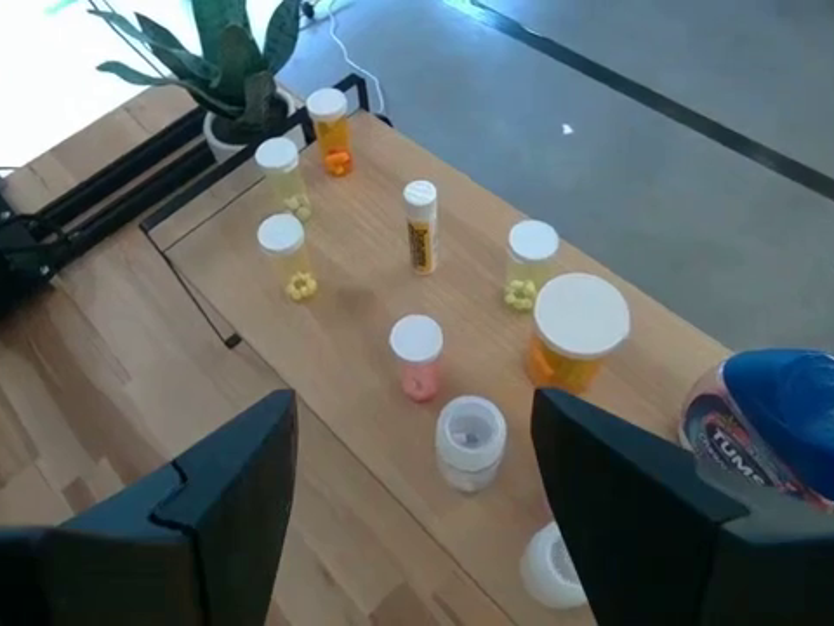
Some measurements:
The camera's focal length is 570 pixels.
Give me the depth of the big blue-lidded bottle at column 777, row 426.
The big blue-lidded bottle at column 777, row 426 sits about 0.220 metres away.
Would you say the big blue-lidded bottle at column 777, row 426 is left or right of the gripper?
Right for the big blue-lidded bottle at column 777, row 426.
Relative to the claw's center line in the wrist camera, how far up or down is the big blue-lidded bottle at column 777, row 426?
You need 0.063 metres down.
